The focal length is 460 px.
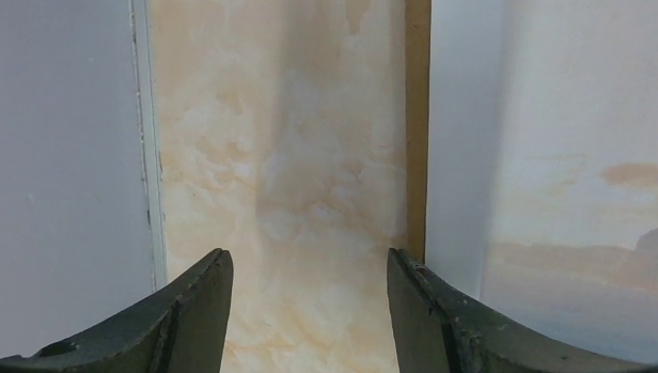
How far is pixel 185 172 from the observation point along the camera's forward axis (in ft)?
0.602

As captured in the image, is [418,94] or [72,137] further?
[72,137]

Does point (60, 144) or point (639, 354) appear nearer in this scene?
point (639, 354)

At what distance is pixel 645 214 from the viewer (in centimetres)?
11.6

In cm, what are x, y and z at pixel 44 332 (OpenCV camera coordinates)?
(-14.1, 7.2, 21.9)

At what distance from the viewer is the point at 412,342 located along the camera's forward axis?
113 mm

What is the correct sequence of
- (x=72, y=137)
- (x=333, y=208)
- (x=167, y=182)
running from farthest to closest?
1. (x=72, y=137)
2. (x=167, y=182)
3. (x=333, y=208)

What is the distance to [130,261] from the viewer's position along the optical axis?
0.869 feet

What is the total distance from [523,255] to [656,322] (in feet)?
0.117

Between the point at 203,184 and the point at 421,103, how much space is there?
0.092 meters

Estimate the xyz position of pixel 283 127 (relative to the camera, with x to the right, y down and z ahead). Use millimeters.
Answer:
(-16, -20, 157)

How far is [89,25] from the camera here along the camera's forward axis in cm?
20.8

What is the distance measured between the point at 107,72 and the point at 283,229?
0.429 feet

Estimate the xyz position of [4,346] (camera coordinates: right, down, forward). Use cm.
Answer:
(-14.7, 7.3, 20.0)

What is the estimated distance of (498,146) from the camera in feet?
0.419

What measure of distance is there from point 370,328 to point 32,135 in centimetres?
16.4

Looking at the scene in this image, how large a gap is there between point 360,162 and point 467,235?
0.039m

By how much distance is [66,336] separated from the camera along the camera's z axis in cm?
23.2

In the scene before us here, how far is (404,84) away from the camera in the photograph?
135 mm

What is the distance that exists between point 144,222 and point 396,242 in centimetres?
17.9

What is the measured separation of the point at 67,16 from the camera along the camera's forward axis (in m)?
0.197

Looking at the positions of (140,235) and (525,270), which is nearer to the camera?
(525,270)

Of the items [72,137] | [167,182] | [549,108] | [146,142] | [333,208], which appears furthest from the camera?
[146,142]
